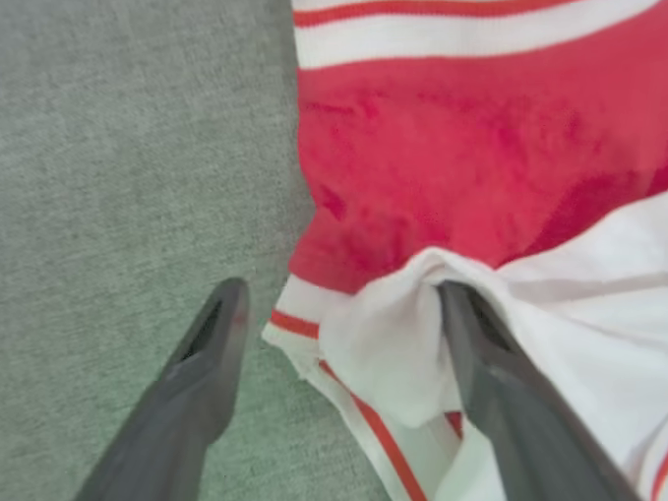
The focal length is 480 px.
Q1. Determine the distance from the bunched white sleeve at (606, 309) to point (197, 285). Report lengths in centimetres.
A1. 12.9 centimetres

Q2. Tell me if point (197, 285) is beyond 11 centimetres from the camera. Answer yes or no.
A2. yes

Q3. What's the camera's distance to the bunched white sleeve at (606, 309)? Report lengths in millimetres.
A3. 146 millimetres

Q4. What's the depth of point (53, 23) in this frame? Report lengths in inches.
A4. 6.6 inches

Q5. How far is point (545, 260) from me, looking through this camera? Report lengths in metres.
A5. 0.149 metres

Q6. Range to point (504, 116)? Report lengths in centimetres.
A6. 15.3 centimetres

